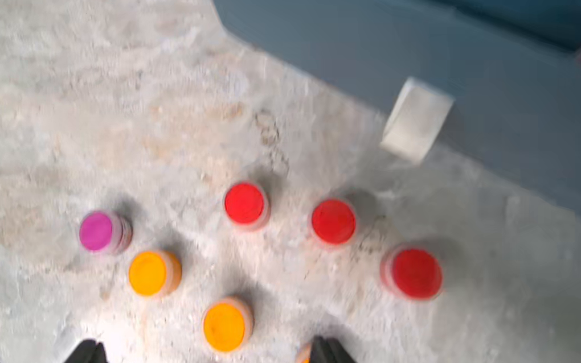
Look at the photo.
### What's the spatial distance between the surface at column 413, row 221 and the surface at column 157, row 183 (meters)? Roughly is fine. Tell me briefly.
About 0.20 m, straight-line.

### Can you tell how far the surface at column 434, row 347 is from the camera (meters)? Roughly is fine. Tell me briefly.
Somewhere near 0.30 m.

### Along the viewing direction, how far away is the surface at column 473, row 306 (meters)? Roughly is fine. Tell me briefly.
Looks like 0.30 m.

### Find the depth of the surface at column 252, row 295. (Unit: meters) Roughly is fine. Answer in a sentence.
It's 0.30 m away.

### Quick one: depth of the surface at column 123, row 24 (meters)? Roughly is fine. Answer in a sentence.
The depth is 0.35 m.

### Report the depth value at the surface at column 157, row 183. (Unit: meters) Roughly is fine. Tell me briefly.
Maybe 0.32 m.

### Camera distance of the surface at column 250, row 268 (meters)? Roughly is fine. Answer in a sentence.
I'd estimate 0.31 m.

